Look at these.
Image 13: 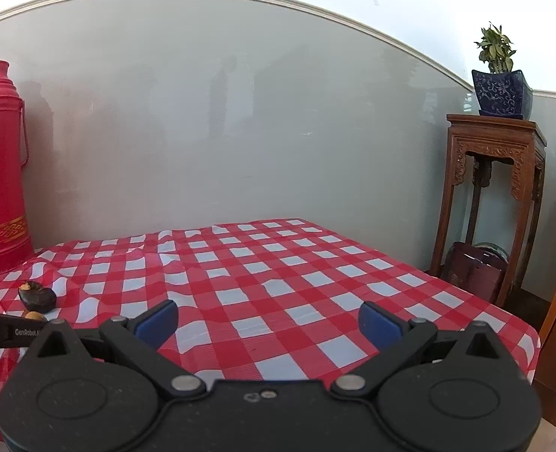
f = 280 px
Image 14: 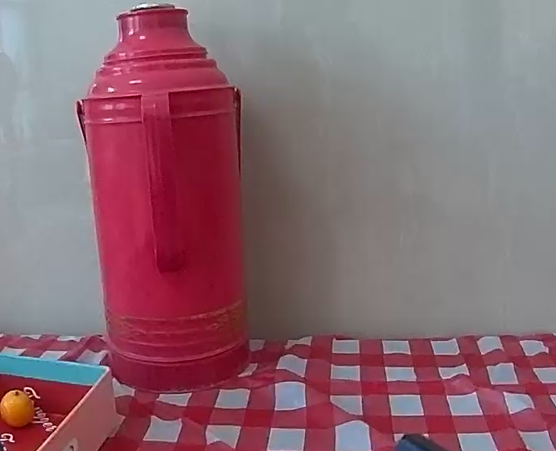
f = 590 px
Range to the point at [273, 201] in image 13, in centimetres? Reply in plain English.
Its depth is about 62.9 cm.

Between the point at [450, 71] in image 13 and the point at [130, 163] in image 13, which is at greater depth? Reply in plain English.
The point at [450, 71] in image 13 is further.

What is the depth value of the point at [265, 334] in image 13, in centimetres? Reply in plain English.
Approximately 23.3 cm.

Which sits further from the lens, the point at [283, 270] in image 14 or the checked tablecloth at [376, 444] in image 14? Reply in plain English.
I'd go with the point at [283, 270] in image 14.

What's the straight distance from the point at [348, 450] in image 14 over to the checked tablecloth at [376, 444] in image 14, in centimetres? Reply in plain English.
Roughly 2.3 cm in a straight line.

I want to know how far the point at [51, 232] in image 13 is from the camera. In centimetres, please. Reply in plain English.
Roughly 42.1 cm from the viewpoint.

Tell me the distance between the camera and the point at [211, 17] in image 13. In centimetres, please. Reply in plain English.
46.5 cm or so.

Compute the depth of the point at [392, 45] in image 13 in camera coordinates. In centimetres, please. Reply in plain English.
68.3 cm.

